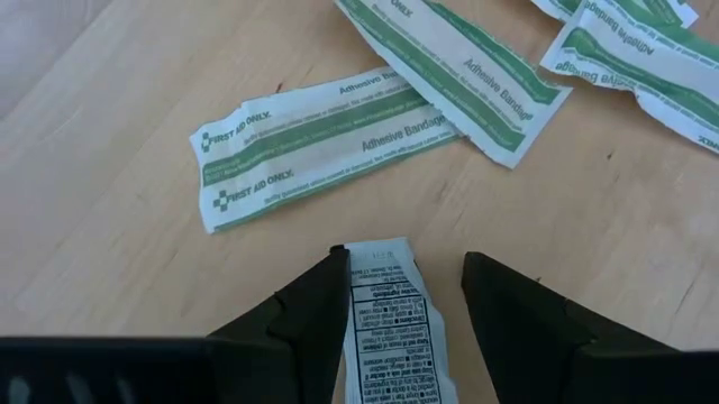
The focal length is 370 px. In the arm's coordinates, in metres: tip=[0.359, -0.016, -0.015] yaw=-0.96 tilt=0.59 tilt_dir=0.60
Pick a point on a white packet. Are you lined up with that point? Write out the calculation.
White packet: at (630, 52)
Going straight down, the gripper lands at: (396, 268)
Error right in the image ≈ 0.076 m
Error up in the image ≈ 0.069 m
Image right, in the arm's axes = (cos(yaw), sin(yaw)) = (cos(-0.96), sin(-0.96)) = (0.574, -0.819)
Image up, in the arm's axes = (-sin(yaw), cos(yaw)) = (0.819, 0.574)
Move = error right * image right + error up * image up = 0.076 * (0.574, -0.819) + 0.069 * (0.819, 0.574) = (0.100, -0.023) m
Target = tip + move = (0.359, -0.016) + (0.100, -0.023) = (0.459, -0.039) m
Distance to move = sqrt(0.100^2 + (-0.023)^2) = 0.103 m
Lined up (within 0.02 m)? 0.103 >= 0.02, so no
